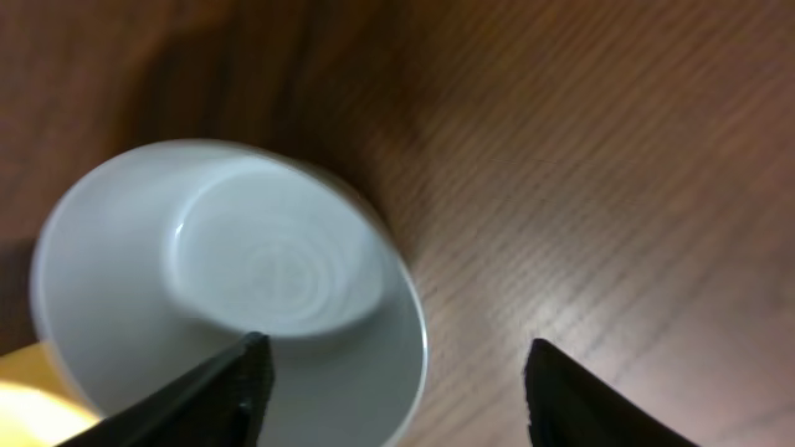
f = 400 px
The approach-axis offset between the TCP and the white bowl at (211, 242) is 7.1 cm.
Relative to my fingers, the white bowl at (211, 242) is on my left.
